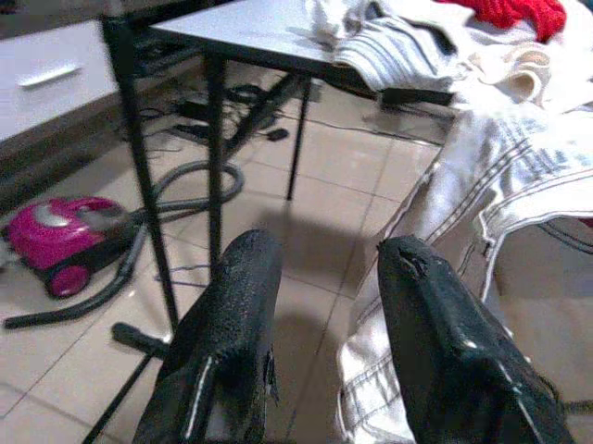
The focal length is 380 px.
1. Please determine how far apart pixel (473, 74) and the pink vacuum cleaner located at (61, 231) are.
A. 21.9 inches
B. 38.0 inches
B
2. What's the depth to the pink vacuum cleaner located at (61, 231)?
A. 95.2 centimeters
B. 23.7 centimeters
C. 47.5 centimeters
A
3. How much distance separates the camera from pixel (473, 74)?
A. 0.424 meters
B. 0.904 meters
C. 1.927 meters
A
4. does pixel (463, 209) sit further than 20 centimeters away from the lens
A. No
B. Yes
B
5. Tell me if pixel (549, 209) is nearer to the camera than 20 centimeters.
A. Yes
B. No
B
